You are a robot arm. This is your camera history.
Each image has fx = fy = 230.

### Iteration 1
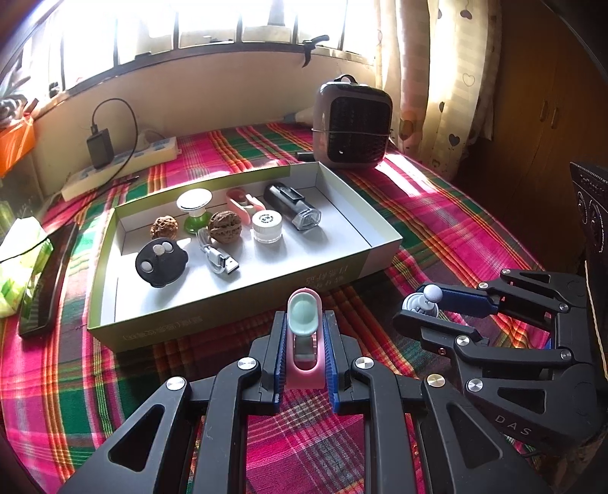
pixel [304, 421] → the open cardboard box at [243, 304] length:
3.2 inches

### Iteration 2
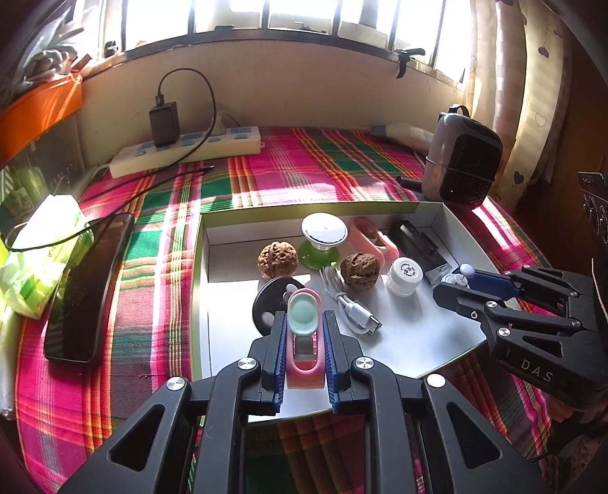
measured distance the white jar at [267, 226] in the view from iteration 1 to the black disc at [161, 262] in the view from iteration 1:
3.7 inches

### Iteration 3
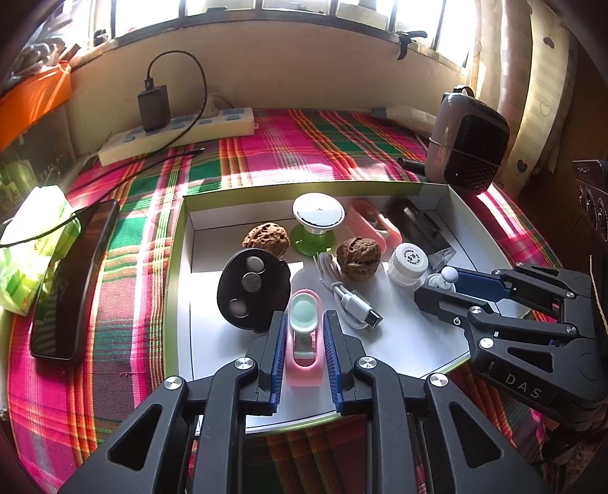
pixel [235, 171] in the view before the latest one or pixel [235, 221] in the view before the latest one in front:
Pixel [235, 221] in the view before the latest one
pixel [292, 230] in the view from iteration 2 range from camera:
7.7 inches
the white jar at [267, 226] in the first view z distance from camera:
7.8 inches
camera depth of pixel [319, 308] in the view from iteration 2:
4.5 inches
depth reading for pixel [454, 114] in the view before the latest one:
8.0 inches
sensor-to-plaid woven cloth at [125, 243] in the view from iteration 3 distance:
6.2 inches
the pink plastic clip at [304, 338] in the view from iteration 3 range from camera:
4.1 inches
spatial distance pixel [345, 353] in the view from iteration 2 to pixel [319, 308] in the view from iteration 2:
1.3 inches
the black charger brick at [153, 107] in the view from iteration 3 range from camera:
9.1 inches
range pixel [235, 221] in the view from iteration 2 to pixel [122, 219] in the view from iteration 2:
5.2 inches
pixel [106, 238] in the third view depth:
6.0 inches
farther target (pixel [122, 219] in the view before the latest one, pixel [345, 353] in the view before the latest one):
Pixel [122, 219] in the view before the latest one
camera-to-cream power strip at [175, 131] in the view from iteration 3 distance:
10.1 inches
